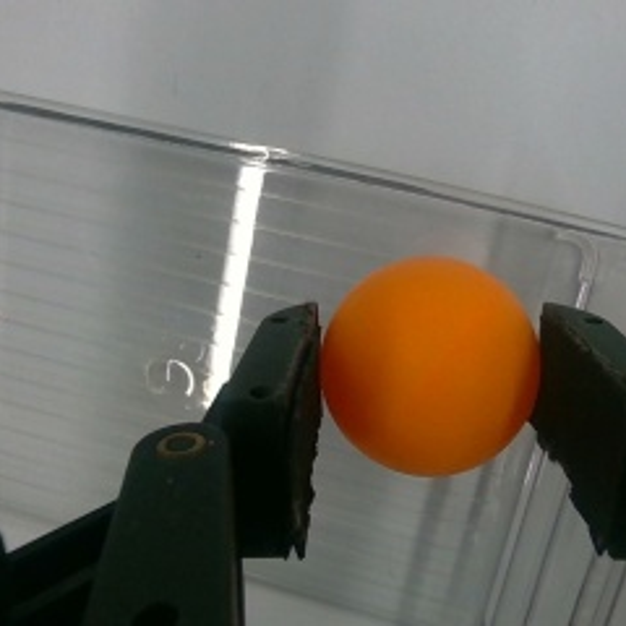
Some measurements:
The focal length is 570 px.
width of the orange ball in scene	3.5 centimeters
depth of the orange ball	8.4 centimeters
